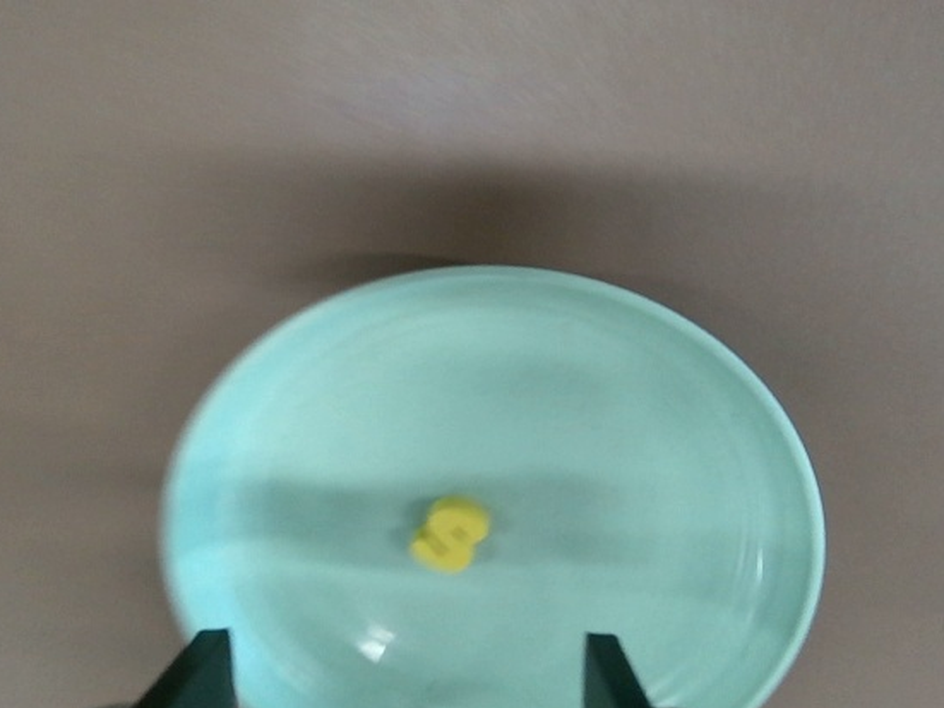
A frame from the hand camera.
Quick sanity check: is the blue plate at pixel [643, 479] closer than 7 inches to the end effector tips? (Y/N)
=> Y
